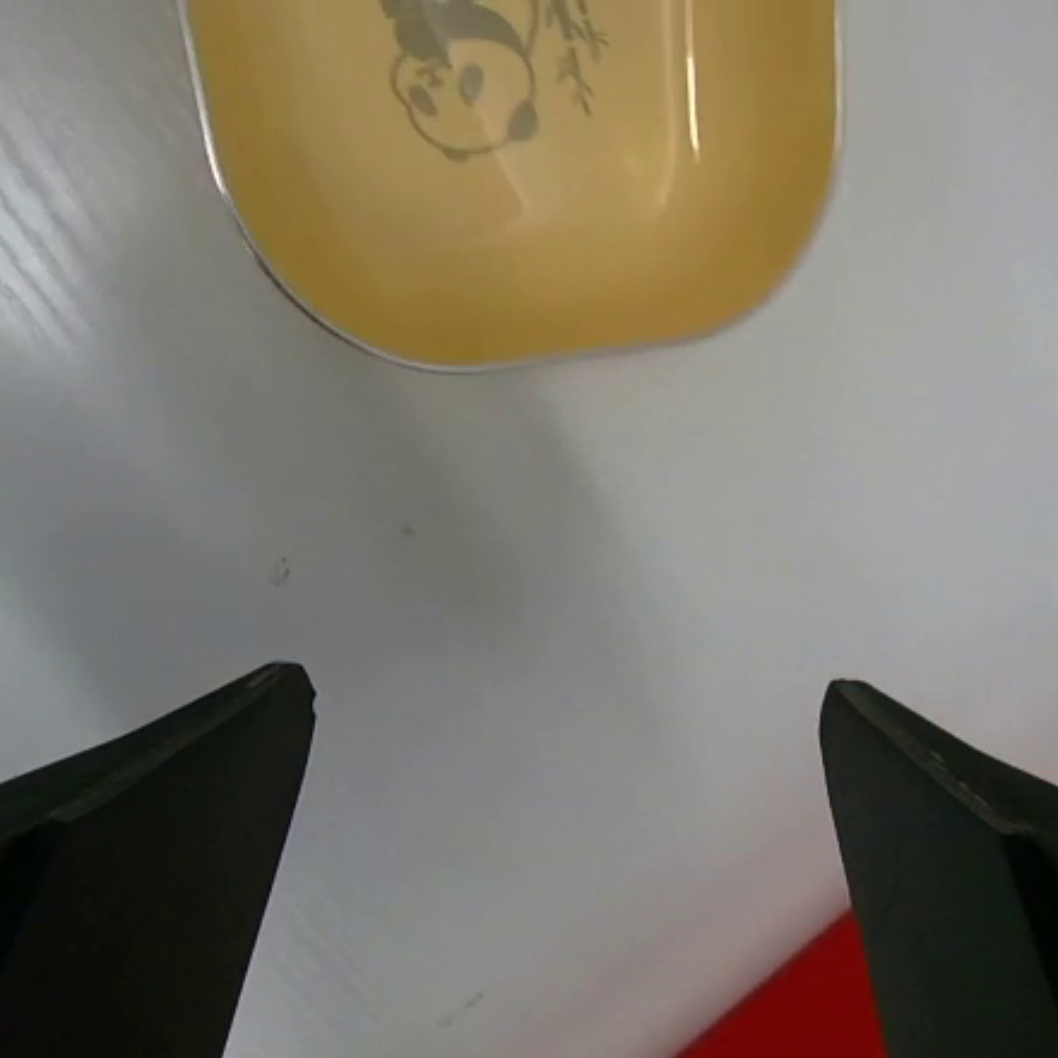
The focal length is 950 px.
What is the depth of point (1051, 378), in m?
0.32
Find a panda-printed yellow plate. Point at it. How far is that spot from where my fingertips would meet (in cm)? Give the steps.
Where the fingertips would meet: pixel (560, 691), depth ≈ 14.9 cm
Panda-printed yellow plate: pixel (484, 181), depth ≈ 22.1 cm
Ahead = object depth - fingertip depth = 22.1 - 14.9 = 7.2 cm
Right of the fingertips ≈ -2.1 cm
Down from the fingertips ≈ -11.2 cm
Straight-line distance = √(ahead² + right² + down²) = √(7.2² + (-2.1)² + (-11.2)²) = 13.5 cm
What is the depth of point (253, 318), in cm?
21.5
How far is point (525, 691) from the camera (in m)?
0.27
